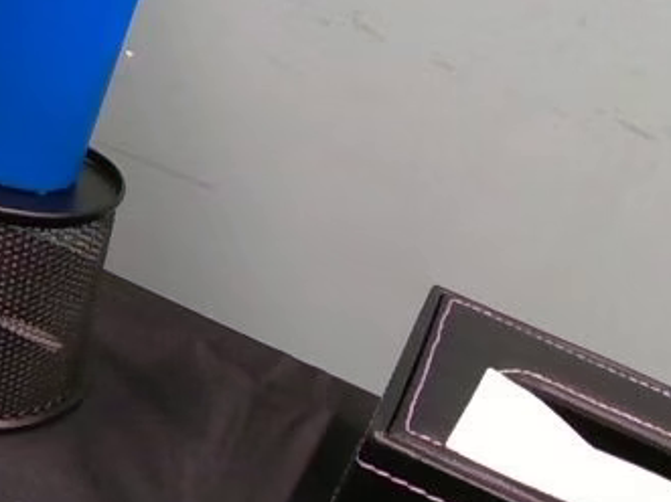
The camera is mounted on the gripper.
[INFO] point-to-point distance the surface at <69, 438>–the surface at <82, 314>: 0.052 meters
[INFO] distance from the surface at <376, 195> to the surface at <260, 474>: 0.405 meters
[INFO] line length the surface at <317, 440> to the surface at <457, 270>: 0.370 meters
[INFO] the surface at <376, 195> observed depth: 0.708 meters
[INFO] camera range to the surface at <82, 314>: 0.307 meters
